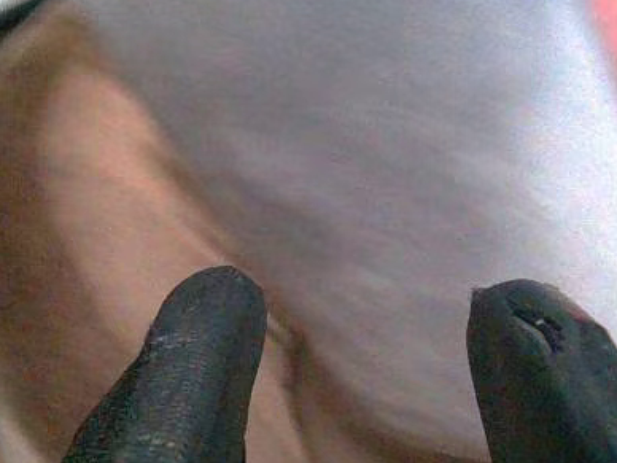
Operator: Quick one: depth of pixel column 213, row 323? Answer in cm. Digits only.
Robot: 7.6
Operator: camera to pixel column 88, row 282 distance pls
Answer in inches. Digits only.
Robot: 17.0
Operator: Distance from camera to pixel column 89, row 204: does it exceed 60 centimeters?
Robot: No.
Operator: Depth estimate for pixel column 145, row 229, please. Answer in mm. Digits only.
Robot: 501
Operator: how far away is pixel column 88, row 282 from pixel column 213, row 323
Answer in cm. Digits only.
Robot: 38.1
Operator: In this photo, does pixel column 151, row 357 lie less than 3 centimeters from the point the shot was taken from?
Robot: No.
